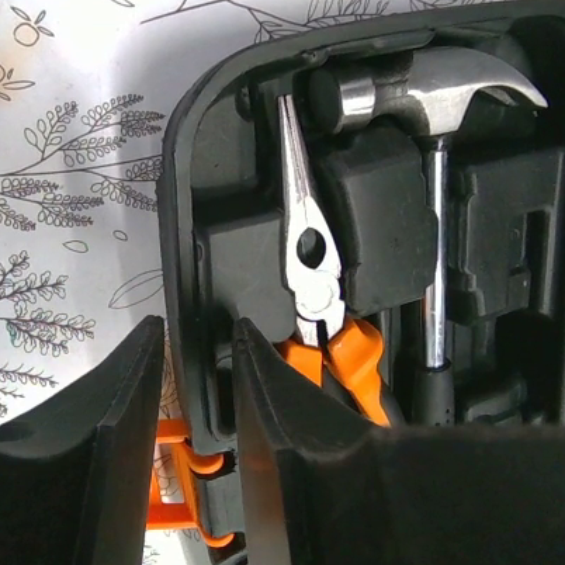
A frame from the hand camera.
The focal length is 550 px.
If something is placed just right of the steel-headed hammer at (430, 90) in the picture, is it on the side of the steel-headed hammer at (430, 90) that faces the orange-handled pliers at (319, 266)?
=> no
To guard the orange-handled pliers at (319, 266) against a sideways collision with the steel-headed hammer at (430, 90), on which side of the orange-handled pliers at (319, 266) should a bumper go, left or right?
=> right
